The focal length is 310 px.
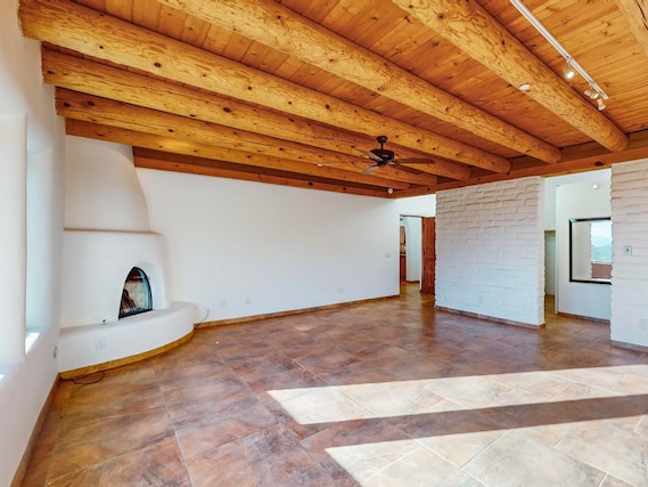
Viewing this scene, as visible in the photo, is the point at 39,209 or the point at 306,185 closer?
the point at 39,209

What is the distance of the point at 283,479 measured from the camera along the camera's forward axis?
1812 millimetres

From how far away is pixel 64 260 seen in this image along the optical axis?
10.8 feet

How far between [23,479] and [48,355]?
1152 mm

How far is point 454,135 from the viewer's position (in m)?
4.11

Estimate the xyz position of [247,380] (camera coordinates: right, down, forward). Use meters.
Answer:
(-0.75, 1.36, 3.14)

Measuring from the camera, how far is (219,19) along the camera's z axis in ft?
5.88

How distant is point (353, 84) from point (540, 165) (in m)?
3.71

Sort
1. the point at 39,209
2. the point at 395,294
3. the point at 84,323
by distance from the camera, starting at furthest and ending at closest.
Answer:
the point at 395,294 > the point at 84,323 > the point at 39,209

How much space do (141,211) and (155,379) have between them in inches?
89.6

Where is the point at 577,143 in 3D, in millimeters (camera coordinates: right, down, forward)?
(3623, -1425, 4333)

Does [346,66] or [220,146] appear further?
[220,146]

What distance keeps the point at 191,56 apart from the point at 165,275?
9.77 feet

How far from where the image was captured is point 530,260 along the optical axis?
494cm

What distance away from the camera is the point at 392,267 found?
303 inches

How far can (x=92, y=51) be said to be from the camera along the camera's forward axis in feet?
7.05

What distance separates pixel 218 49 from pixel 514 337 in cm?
502

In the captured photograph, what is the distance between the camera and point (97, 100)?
313 cm

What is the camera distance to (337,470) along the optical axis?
187cm

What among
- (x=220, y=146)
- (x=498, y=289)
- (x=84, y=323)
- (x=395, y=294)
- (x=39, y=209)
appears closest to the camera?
(x=39, y=209)

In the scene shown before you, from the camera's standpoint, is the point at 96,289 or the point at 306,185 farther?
the point at 306,185

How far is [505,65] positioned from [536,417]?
2.63 metres

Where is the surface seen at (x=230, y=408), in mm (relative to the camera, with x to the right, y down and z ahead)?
(-767, 1367, 2610)
